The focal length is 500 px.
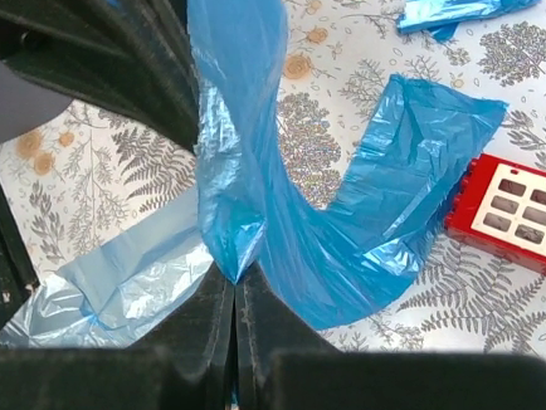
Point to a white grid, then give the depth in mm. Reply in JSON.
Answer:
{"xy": [536, 218], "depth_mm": 358}

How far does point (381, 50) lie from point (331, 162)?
0.120m

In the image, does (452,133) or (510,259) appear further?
(452,133)

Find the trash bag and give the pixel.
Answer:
(253, 145)

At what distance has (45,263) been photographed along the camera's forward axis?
512 millimetres

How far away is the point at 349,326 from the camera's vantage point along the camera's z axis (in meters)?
0.402

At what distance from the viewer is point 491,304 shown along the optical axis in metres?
0.379

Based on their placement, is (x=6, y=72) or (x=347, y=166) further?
(x=6, y=72)

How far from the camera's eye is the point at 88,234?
0.507m

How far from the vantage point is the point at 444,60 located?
45.0 cm

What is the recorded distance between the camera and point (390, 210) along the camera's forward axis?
40.9cm

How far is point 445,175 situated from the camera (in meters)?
0.403

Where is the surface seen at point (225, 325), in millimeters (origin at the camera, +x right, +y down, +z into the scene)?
(-9, 22, 92)

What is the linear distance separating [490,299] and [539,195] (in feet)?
0.277

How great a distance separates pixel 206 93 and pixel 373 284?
0.289 m

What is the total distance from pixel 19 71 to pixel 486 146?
0.368 meters

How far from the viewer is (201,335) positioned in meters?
0.085

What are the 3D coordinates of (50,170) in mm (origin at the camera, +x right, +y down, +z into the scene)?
(-255, -40, 550)

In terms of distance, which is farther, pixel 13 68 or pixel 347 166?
pixel 347 166
